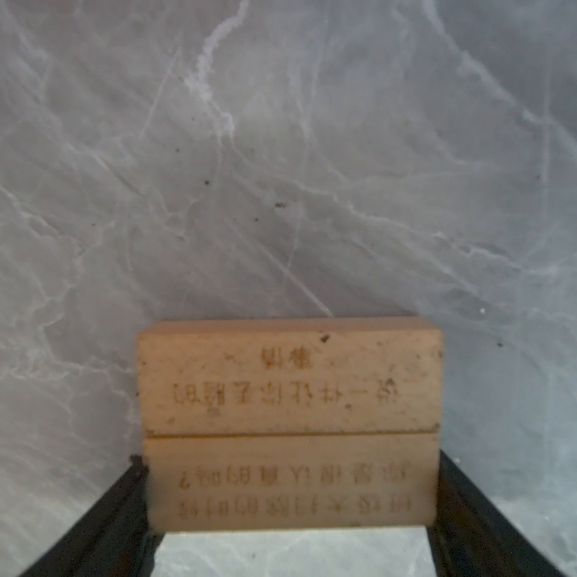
**Would the tan plank seen at column 315, row 479 go between two walls 1.2 cm apart?**
no

**How long is the tan plank seen at column 315, row 479 in actual size?**
close to 7.2 cm

**What's the distance from my viewpoint to the tan plank seen at column 315, row 479?**
I'd estimate 8.0 cm.

